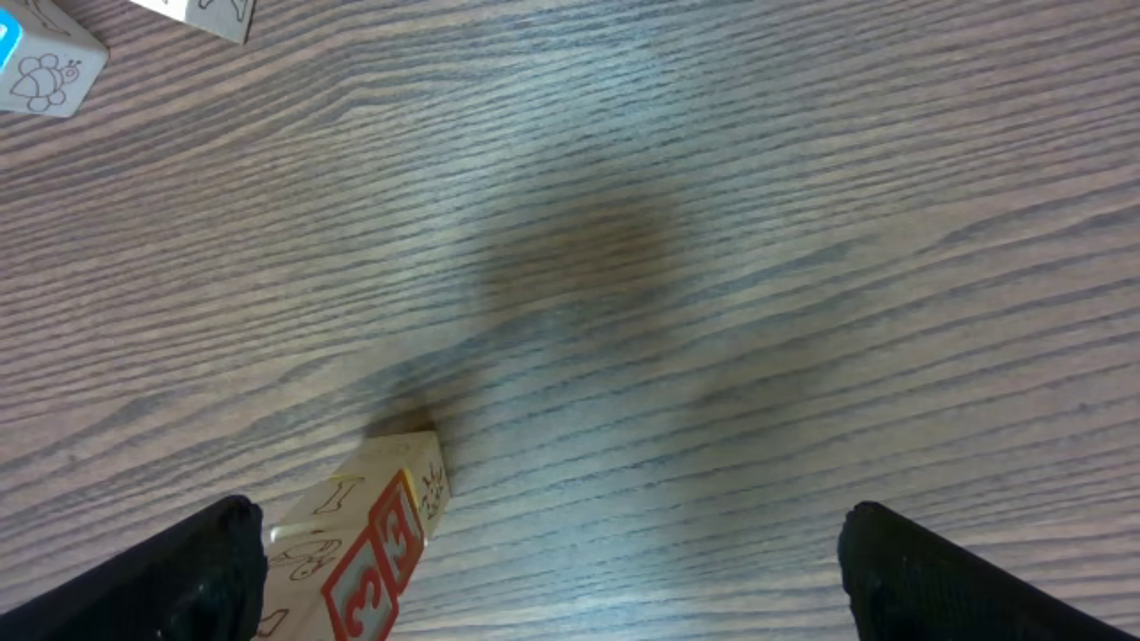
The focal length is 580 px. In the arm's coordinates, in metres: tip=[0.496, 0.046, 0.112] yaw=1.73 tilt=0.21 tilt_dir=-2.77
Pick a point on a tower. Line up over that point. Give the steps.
Tower: pixel (362, 533)
Where the gripper would land: (580, 342)
Error right in the picture ≈ -0.056 m
Error up in the picture ≈ -0.036 m
Picture right, in the arm's axes = (cos(yaw), sin(yaw)) = (cos(1.73), sin(1.73)) = (-0.159, 0.987)
Picture up, in the arm's axes = (-sin(yaw), cos(yaw)) = (-0.987, -0.159)
Move = error right · picture right + error up · picture up = -0.056 · (-0.159, 0.987) + (-0.036) · (-0.987, -0.159) = (0.044, -0.050) m
Goal = tip + move = (0.496, 0.046) + (0.044, -0.050) = (0.540, -0.004) m
Length of the move = √(0.044² + (-0.050)²) = 0.067 m
Lined up already (within 0.02 m)? 0.067 ≥ 0.02, so no
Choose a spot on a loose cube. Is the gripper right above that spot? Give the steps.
Loose cube: pixel (43, 64)
Where the gripper would land: (580, 342)
Error right in the picture ≈ -0.168 m
Error up in the picture ≈ 0.092 m
Picture right, in the arm's axes = (cos(yaw), sin(yaw)) = (cos(1.73), sin(1.73)) = (-0.159, 0.987)
Picture up, in the arm's axes = (-sin(yaw), cos(yaw)) = (-0.987, -0.159)
Move = error right · picture right + error up · picture up = -0.168 · (-0.159, 0.987) + 0.092 · (-0.987, -0.159) = (-0.064, -0.180) m
Goal = tip + move = (0.496, 0.046) + (-0.064, -0.180) = (0.432, -0.134) m
Length of the move = √((-0.064)² + (-0.180)²) = 0.191 m
Lined up (within 0.02 m)? 0.191 ≥ 0.02, so no
